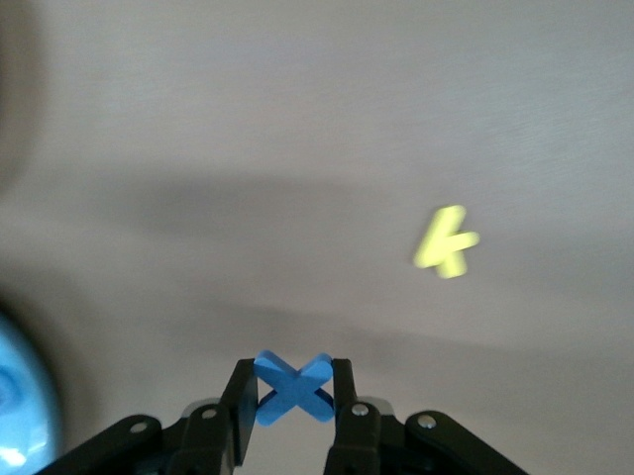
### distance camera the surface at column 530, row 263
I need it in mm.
201

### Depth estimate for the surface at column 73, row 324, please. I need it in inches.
9.4

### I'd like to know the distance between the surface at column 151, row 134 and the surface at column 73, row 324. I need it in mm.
130

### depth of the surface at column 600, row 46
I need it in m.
0.179

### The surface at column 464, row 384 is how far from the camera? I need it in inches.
8.6

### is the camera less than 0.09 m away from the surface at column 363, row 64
No.

